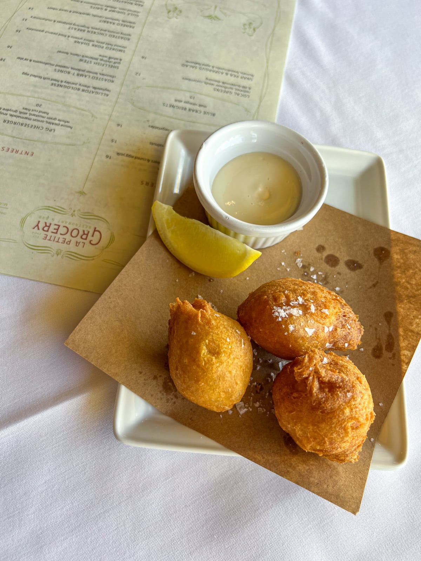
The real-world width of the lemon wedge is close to 3 centimeters.
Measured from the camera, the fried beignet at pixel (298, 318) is 27 centimeters away.
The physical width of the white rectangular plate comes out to 19 centimeters.
